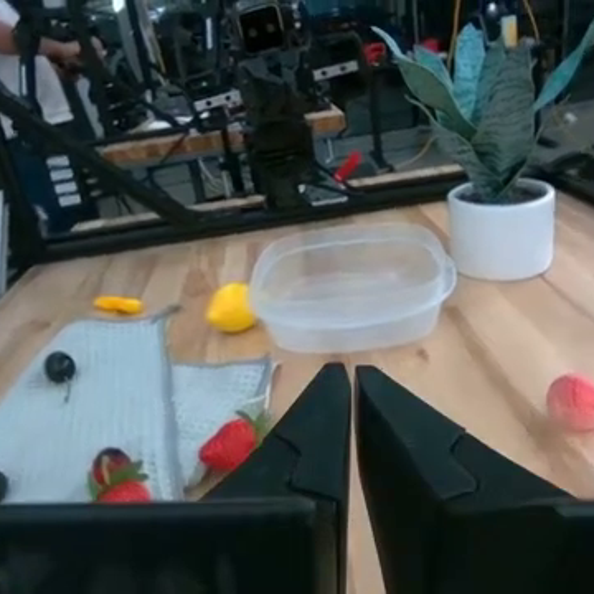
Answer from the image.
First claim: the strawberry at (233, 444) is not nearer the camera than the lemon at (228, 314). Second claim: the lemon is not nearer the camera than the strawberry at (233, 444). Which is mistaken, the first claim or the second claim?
the first claim
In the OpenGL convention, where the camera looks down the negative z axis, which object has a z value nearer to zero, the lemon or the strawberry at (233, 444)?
the strawberry
